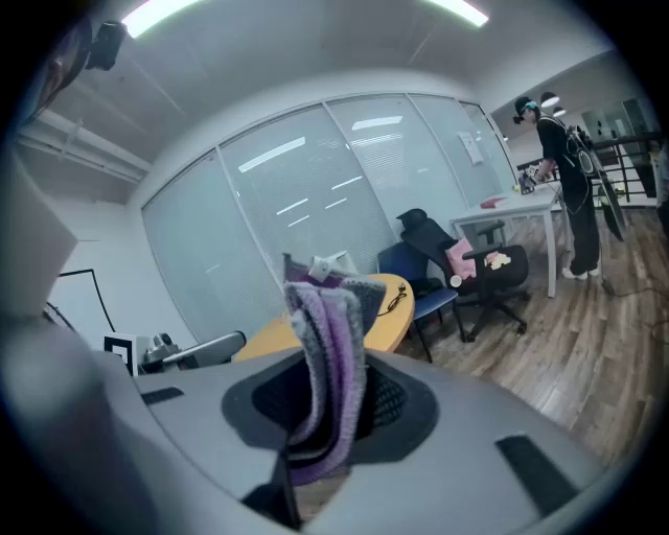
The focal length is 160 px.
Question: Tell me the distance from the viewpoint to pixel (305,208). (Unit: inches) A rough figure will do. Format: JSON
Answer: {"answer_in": 48}

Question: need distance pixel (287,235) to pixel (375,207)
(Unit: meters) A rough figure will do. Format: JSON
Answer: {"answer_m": 0.78}

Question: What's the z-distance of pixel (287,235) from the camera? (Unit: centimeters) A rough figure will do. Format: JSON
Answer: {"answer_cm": 123}

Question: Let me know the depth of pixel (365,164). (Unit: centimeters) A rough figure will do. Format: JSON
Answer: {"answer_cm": 124}

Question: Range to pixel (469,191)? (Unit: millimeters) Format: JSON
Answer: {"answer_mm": 1421}

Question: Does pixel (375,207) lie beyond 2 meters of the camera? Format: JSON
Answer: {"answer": false}

